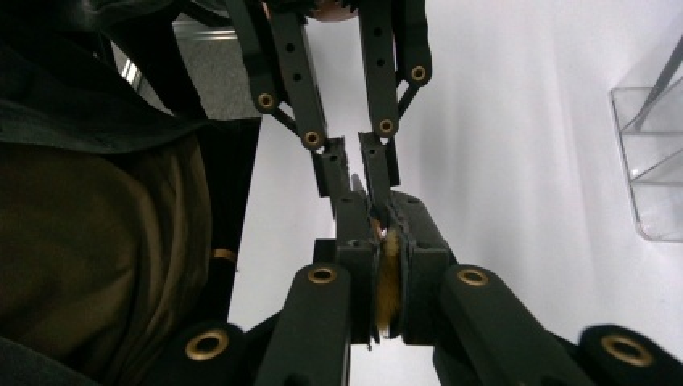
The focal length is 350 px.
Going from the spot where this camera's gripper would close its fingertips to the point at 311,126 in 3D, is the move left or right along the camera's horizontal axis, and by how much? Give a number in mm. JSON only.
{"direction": "left", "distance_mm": 20}

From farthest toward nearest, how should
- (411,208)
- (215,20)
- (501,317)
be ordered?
(215,20), (411,208), (501,317)

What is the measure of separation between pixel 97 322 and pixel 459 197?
0.33 metres

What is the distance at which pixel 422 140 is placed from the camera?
0.954ft

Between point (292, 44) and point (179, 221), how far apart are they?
305 mm

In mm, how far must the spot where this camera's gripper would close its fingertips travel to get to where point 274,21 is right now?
75

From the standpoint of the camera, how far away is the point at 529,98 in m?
0.29

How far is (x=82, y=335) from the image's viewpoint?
11.68 inches

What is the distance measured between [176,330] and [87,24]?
293 mm

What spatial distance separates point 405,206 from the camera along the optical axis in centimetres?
10.9

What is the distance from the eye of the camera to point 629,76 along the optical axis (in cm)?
26.1

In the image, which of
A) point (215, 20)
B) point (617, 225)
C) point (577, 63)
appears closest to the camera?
point (617, 225)

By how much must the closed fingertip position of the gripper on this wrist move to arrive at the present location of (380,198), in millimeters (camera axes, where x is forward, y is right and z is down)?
(29, 7, -7)

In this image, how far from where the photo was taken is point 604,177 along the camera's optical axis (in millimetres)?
259

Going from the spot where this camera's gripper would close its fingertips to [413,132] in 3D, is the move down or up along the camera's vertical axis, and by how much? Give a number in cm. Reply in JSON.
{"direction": "up", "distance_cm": 6.0}

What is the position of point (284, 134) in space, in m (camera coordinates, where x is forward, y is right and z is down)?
(0.313, -0.050, -0.054)

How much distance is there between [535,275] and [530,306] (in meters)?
0.02

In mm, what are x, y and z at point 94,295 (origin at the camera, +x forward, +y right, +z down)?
(307, -218, 89)

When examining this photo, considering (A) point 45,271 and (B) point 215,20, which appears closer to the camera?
(A) point 45,271

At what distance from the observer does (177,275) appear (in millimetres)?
360

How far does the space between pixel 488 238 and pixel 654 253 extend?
0.11 m

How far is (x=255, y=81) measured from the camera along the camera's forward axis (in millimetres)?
127

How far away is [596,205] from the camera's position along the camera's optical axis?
0.830 ft

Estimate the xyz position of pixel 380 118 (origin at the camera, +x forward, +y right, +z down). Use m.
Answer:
(0.136, 0.016, -0.030)

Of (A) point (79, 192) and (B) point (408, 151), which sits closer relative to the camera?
(B) point (408, 151)

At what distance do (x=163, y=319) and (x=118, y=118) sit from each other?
22.2 centimetres

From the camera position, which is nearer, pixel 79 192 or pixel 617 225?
pixel 617 225
